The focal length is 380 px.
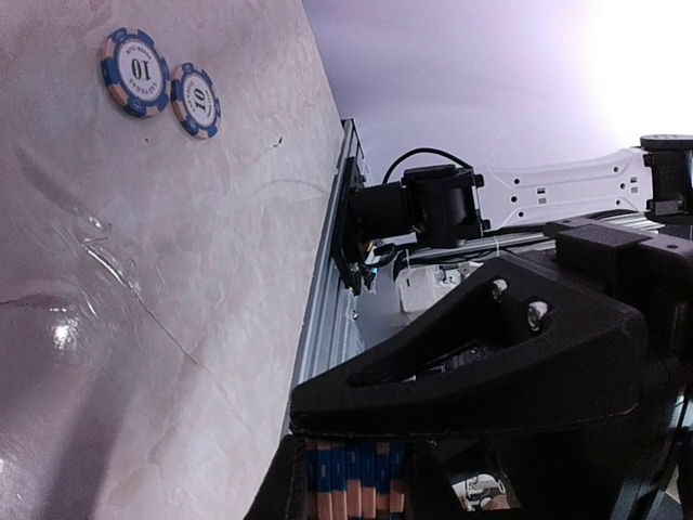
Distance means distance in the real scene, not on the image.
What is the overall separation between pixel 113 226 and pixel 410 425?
0.353ft

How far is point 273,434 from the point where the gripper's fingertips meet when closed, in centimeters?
11.4

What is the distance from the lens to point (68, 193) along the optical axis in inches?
3.62

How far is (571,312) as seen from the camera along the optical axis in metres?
0.071

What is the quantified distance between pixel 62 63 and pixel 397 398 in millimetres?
138

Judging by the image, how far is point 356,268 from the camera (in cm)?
38.3

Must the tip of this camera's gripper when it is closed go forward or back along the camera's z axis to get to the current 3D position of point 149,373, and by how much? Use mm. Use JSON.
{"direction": "forward", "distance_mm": 21}

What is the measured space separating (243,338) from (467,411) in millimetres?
135

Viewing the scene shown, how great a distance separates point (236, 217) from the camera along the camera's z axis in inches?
7.67

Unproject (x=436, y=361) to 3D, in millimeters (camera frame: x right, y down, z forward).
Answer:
(24, 27, 99)

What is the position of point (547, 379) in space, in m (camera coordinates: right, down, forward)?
(0.038, 0.023, 0.064)

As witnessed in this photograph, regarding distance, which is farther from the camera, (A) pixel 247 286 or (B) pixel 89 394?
(A) pixel 247 286

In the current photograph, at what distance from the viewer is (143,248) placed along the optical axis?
0.124 meters

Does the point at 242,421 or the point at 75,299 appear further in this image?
the point at 242,421

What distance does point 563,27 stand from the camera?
42.3cm

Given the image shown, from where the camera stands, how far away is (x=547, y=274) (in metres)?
0.091

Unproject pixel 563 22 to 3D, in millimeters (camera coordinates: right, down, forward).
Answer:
(312, -345, 418)

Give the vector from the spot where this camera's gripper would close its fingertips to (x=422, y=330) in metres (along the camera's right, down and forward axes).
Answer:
(0.018, -0.032, 0.004)

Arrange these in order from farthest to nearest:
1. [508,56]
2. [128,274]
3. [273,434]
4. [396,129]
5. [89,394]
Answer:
[396,129]
[508,56]
[273,434]
[128,274]
[89,394]

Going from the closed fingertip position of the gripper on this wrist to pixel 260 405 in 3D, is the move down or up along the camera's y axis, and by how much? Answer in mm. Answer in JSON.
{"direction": "down", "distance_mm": 24}

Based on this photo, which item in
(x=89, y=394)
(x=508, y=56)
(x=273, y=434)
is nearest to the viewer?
(x=89, y=394)

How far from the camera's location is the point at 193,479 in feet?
0.399

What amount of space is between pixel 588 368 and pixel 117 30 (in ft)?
0.584

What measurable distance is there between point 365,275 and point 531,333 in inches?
14.19

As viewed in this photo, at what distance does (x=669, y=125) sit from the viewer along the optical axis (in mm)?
486

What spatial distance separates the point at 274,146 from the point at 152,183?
0.453ft
